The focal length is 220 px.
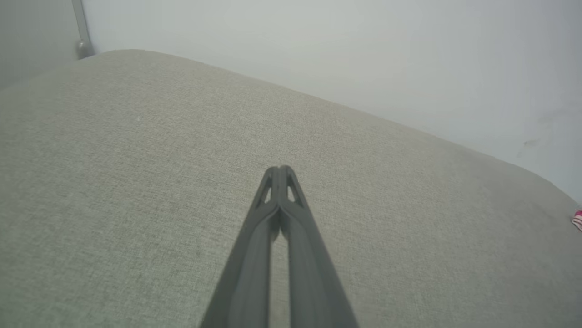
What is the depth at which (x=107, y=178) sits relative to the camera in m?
0.194

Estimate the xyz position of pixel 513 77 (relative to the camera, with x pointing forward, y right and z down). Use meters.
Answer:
(0.566, 0.601, -0.216)

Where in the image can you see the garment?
(578, 219)

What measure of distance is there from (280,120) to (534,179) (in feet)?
1.984

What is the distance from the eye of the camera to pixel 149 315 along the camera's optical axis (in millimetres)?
139

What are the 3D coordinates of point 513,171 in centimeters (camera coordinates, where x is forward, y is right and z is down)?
(46.7, 49.1, 3.2)

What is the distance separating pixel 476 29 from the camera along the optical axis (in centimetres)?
51.4

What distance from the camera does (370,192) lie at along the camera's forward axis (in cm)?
26.8

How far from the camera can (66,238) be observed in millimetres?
153

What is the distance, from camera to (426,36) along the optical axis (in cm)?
54.0

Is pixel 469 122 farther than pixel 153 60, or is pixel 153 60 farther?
pixel 469 122

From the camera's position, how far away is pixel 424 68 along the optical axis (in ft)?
1.921

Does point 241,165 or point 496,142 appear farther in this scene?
point 496,142

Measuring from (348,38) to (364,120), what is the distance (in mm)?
268

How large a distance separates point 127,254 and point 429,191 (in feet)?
1.131

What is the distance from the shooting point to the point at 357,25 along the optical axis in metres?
0.548

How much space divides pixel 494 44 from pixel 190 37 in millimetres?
801
